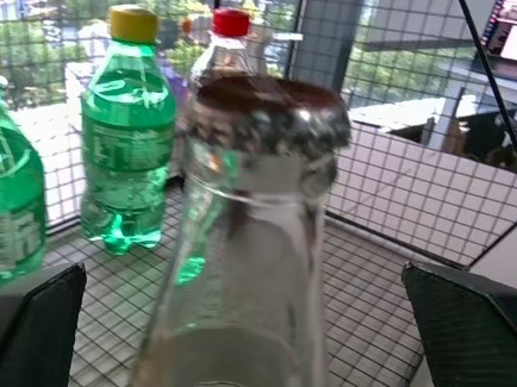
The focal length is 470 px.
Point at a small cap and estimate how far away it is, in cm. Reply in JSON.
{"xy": [134, 23], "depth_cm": 27.4}
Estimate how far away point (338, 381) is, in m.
0.26
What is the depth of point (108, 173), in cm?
30.3
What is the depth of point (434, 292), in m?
0.09
